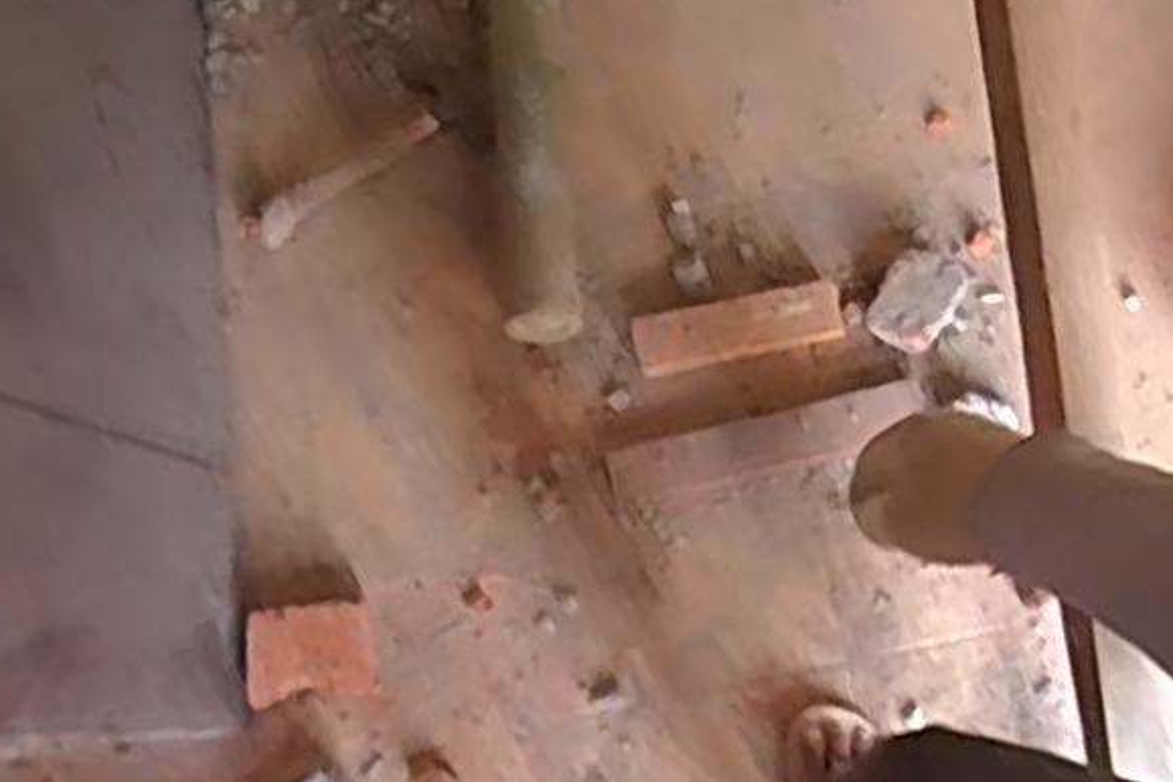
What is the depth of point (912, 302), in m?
1.35
